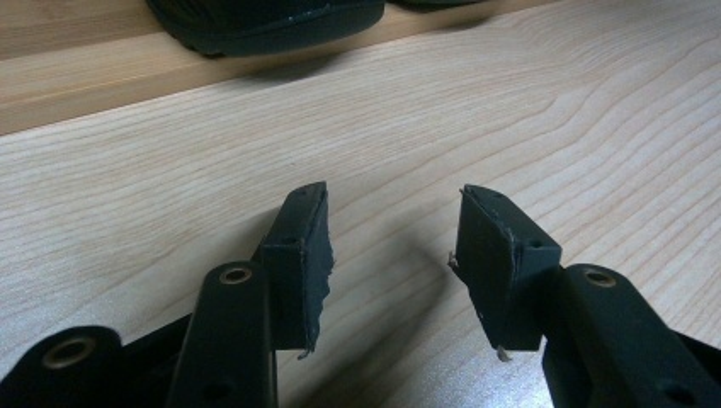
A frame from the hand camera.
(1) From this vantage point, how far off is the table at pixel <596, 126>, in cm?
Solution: 15.9 cm.
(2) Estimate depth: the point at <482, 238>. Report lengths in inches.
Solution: 3.3 in.
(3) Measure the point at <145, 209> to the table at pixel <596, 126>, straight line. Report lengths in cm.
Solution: 17.6 cm.
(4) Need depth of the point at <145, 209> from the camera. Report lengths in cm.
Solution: 10.7 cm.
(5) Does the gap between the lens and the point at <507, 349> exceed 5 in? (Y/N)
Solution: N.
